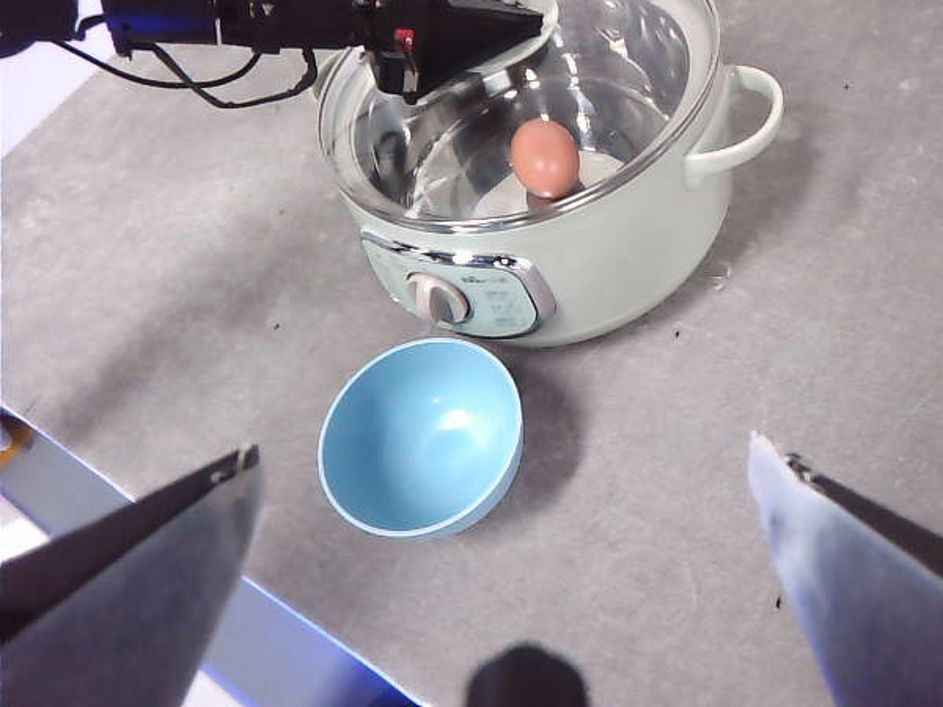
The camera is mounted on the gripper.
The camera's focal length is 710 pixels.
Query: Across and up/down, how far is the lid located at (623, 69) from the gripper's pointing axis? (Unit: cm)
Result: right by 7.2, up by 6.2
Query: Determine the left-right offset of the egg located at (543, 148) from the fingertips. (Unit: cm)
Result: right by 1.8
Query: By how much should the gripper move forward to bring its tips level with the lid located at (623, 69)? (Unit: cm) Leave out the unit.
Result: 38.1
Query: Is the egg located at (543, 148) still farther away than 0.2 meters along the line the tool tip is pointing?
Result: yes
